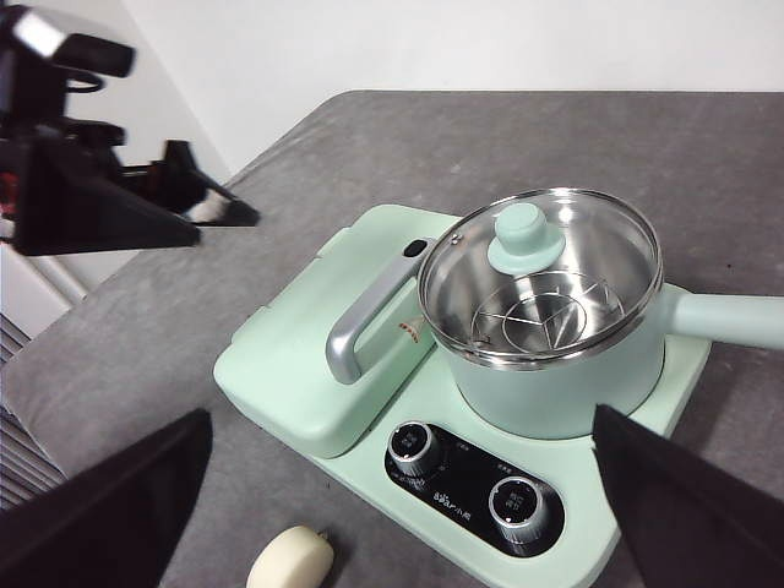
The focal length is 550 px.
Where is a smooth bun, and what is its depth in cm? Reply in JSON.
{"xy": [292, 560], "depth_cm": 39.1}
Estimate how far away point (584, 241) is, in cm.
38.5
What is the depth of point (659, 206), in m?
0.566
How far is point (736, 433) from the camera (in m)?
0.386
